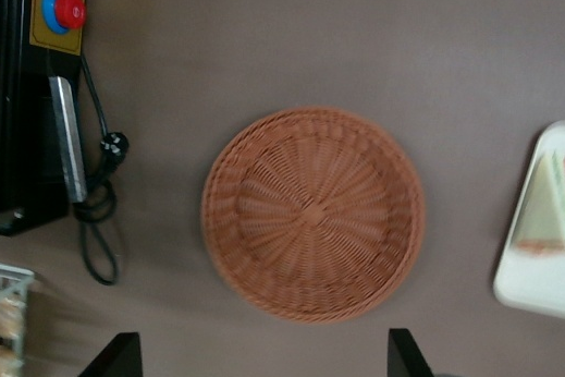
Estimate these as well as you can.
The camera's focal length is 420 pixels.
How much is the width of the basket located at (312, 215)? 29.2 centimetres.
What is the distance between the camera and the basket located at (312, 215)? 60.4 centimetres.
